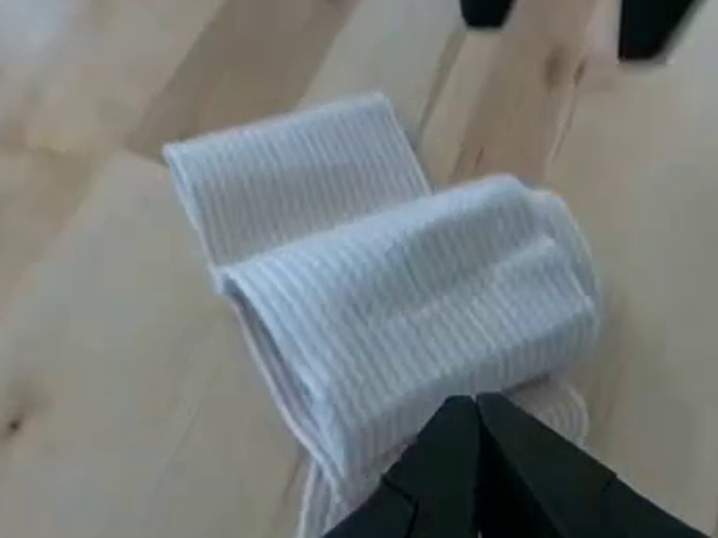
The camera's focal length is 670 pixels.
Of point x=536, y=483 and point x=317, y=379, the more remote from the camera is point x=317, y=379.
